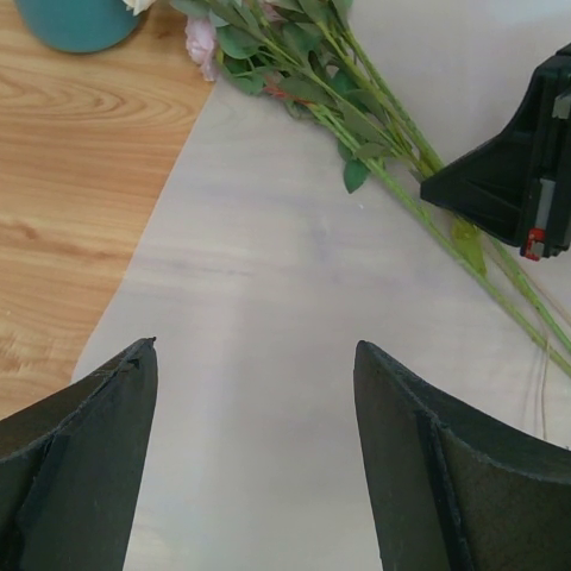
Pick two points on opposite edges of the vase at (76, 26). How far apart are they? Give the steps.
Real span ≈ 8.1 cm
Edges: (26, 26), (136, 26)
Apparent span = 136 - 26 = 110 px
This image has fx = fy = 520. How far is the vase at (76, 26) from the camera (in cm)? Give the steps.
Depth = focal length * real span / apparent span = 520 * 8.1 / 110 = 38.3 cm
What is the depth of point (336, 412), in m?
0.350
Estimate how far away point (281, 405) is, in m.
0.350
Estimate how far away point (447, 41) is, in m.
0.415
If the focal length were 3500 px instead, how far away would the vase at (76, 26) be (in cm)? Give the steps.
Depth = focal length * real span / apparent span = 3500 * 8.1 / 110 = 257.7 cm
